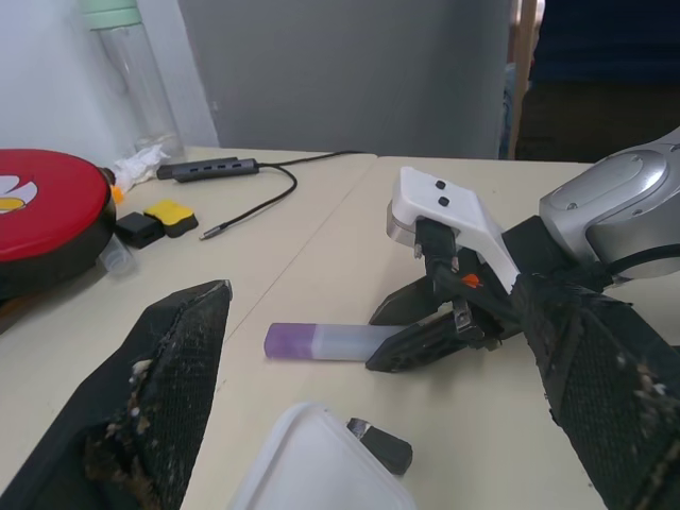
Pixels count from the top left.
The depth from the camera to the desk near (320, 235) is 0.443 m.
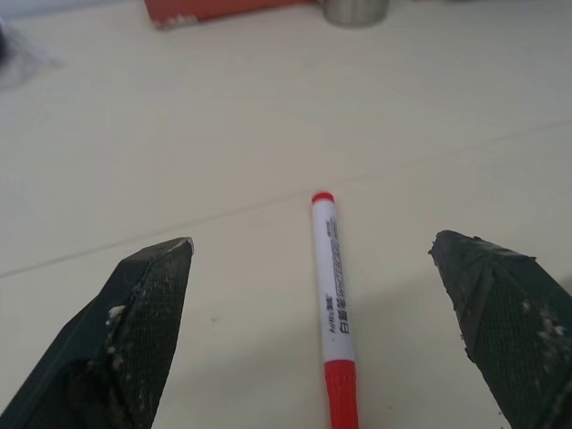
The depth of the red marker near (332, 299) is 0.187 m.
